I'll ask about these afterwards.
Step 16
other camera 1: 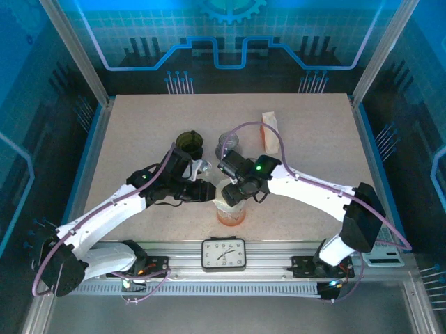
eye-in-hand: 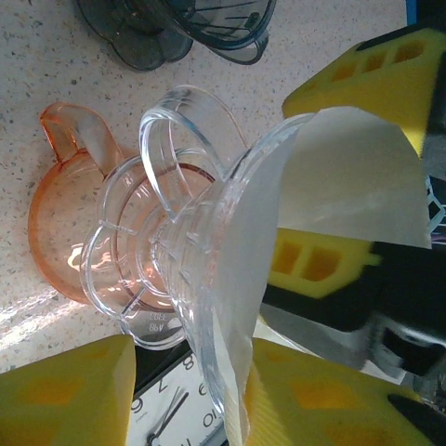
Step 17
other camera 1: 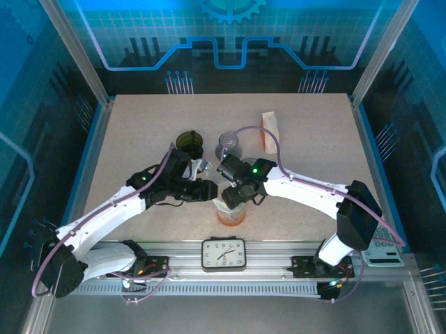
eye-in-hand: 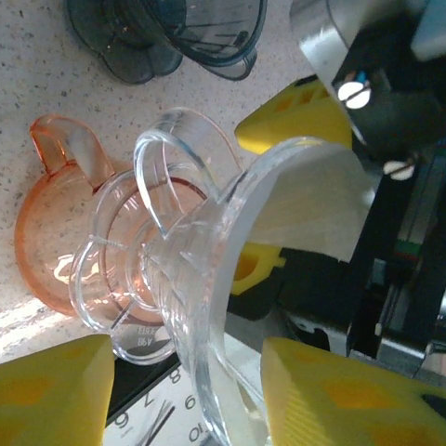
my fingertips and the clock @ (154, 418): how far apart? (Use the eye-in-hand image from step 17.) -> 8 inches
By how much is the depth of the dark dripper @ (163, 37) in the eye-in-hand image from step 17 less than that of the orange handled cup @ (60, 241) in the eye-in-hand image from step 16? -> 2 inches
